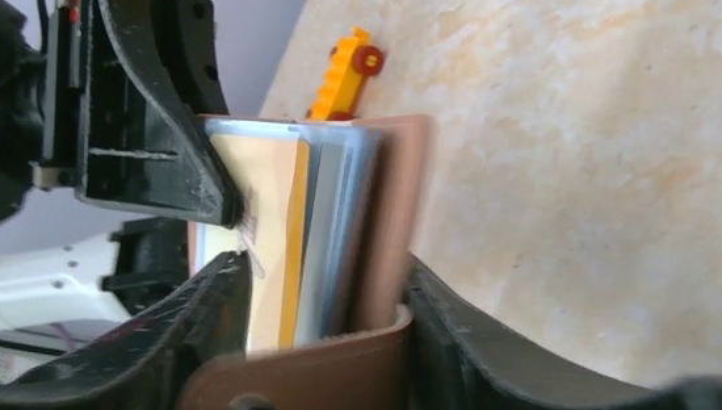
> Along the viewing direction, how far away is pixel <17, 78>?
about 27.6 cm
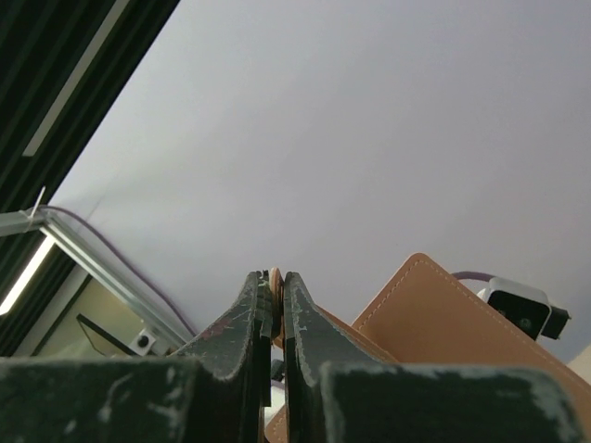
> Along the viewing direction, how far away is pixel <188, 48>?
about 73.6 cm
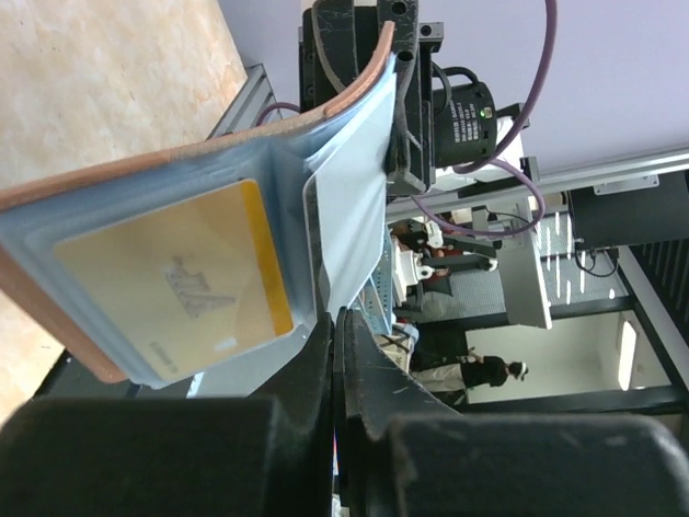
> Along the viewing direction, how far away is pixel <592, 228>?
about 91.4 cm
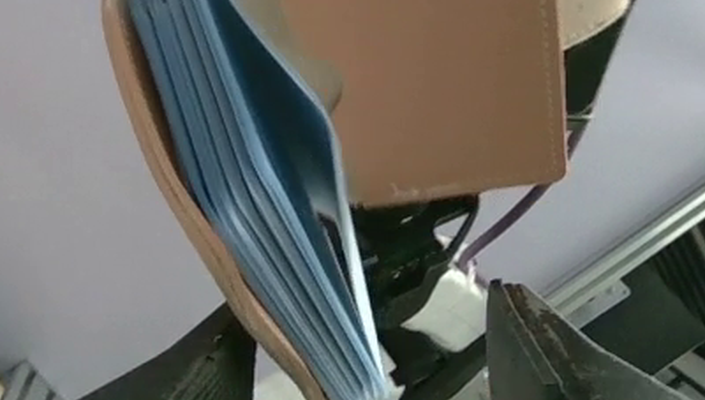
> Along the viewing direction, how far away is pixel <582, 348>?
about 11.1 cm
